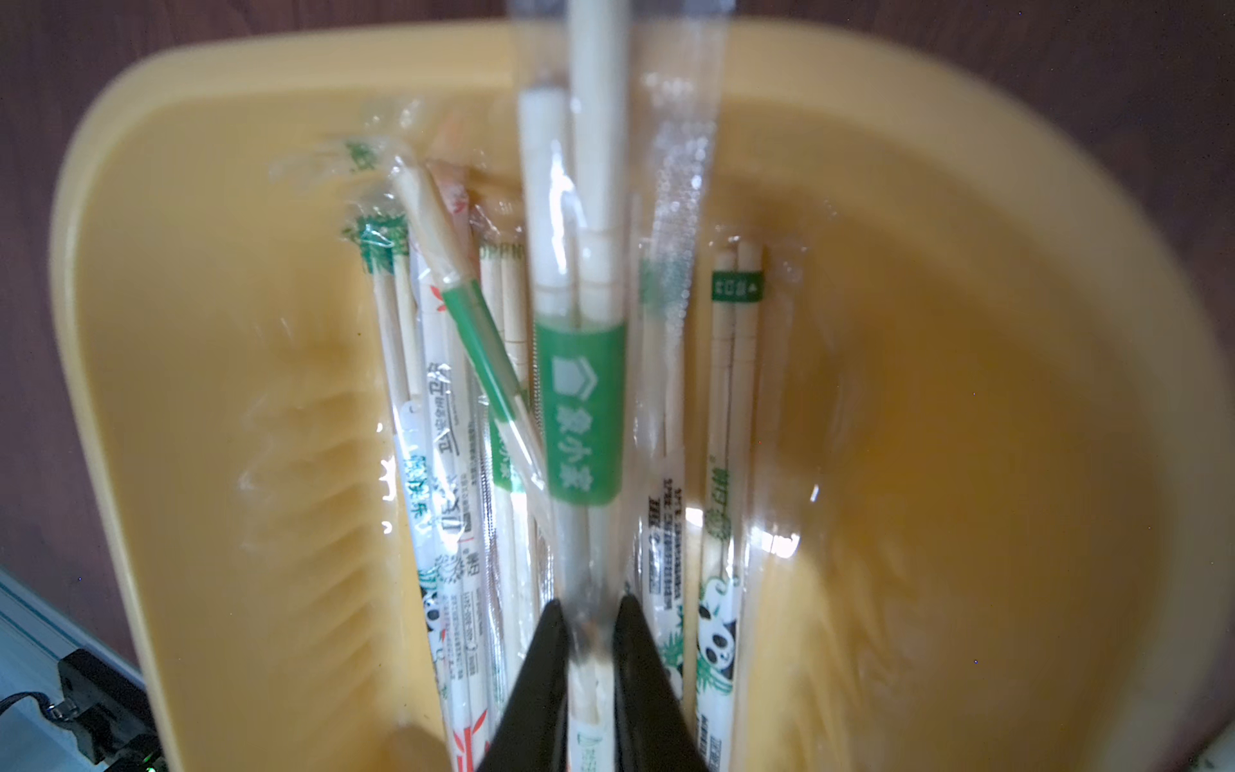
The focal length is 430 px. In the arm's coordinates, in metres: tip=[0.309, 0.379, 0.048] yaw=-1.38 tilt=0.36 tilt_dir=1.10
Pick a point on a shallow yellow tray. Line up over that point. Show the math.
Shallow yellow tray: at (220, 352)
Going straight down, the gripper lands at: (604, 628)
Offset right in the picture ≈ -0.090 m
Offset up in the picture ≈ 0.054 m
Picture right, in the arm's axes = (cos(yaw), sin(yaw)) = (cos(-1.38), sin(-1.38)) = (0.190, -0.982)
Picture up, in the arm's axes = (-sin(yaw), cos(yaw)) = (0.982, 0.190)
Move = offset right * picture right + offset up * picture up = -0.090 * (0.190, -0.982) + 0.054 * (0.982, 0.190) = (0.036, 0.099) m
Target = tip + move = (0.309, 0.379) + (0.036, 0.099) = (0.345, 0.478) m
Distance to move = sqrt(0.036^2 + 0.099^2) = 0.105 m
Already lined up (within 0.02 m)? 0.105 >= 0.02, so no
